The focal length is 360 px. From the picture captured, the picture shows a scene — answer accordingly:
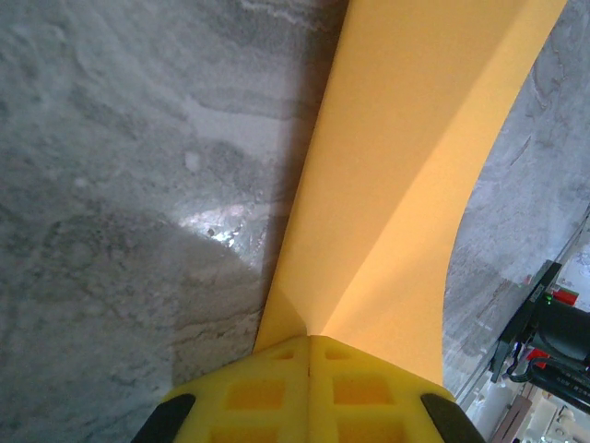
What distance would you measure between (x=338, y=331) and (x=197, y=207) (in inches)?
2.51

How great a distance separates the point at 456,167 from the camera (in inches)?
4.93

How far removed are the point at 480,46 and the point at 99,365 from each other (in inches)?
4.86

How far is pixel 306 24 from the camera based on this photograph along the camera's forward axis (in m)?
0.059

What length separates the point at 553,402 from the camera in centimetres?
110.7

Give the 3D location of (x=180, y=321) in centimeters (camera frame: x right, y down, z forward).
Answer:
(-2.0, 1.7, 6.1)

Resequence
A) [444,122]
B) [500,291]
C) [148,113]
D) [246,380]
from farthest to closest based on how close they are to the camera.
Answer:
[500,291] > [444,122] > [246,380] > [148,113]

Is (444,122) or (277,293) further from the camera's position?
(444,122)

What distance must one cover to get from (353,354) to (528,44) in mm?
134

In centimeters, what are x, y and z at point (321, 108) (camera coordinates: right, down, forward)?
(0.4, -2.1, 6.7)

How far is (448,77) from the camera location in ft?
0.321

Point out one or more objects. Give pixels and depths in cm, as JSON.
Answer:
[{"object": "paper", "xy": [406, 166], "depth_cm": 9.8}]

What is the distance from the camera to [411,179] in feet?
0.341

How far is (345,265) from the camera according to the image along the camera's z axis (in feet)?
0.298

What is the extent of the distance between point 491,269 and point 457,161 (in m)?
0.123

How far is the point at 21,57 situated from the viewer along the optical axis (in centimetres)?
3.6

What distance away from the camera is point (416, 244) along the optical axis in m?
0.122

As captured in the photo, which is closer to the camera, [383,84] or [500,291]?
[383,84]
